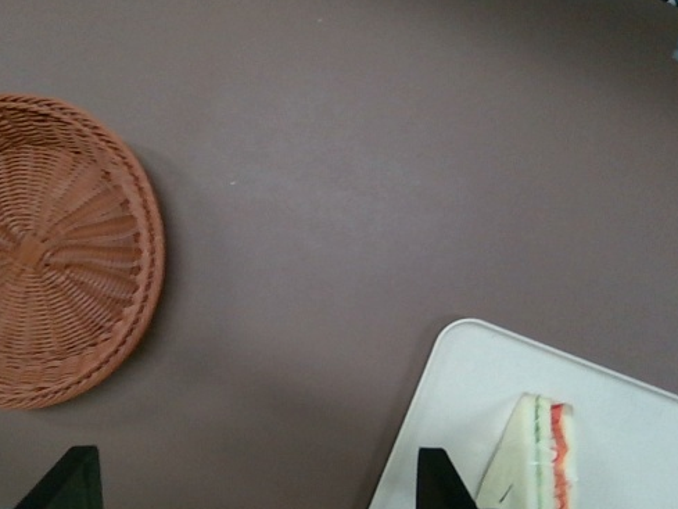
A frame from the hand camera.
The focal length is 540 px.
> Find the distance between point (136, 162) and the camera. Answer in centimeters.
48.1 cm
> the depth at point (307, 167) (centimeters)?
53.8 cm
> What's the distance to point (427, 311) from the camera position (centimeters)?
53.6 cm
> Has point (225, 164) got more than 24 cm of space between it and the camera?
Yes
> From the camera, how far is point (465, 11) (centimeters)?
54.4 cm
